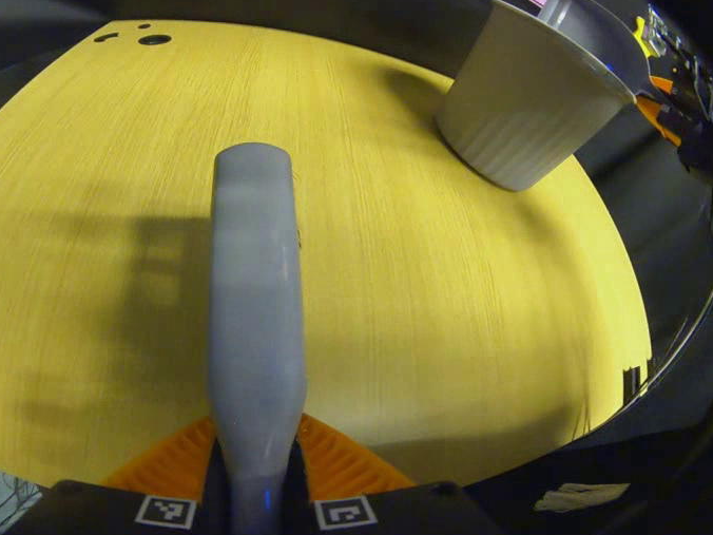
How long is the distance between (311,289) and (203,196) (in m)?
0.129

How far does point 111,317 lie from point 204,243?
9.6cm

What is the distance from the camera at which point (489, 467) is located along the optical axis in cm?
24.9

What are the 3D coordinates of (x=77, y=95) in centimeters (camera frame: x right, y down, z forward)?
(-32.0, -24.9, 25.4)

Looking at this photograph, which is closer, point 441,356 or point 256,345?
point 256,345

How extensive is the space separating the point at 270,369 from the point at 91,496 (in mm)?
74

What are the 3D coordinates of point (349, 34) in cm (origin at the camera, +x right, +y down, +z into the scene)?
(2.9, -51.7, 52.4)

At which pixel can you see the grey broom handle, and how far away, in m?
[253,297], 0.112 m

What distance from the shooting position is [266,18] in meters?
0.466

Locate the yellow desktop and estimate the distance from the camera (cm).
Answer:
(427, 297), 30.5 cm

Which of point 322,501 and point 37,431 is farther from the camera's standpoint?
point 37,431

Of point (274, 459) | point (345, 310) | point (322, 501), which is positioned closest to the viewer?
point (322, 501)

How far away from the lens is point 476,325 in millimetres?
314

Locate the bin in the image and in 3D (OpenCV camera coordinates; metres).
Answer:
[523,112], at (0.219, -0.202, 0.335)

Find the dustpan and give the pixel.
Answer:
(591, 34)

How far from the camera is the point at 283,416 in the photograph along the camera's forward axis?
101mm

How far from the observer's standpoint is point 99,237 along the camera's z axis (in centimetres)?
20.3

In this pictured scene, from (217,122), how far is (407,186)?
0.224 m

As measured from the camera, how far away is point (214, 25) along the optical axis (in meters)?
0.444

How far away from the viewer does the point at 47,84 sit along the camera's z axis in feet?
0.796

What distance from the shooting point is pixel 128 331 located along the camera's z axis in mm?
184
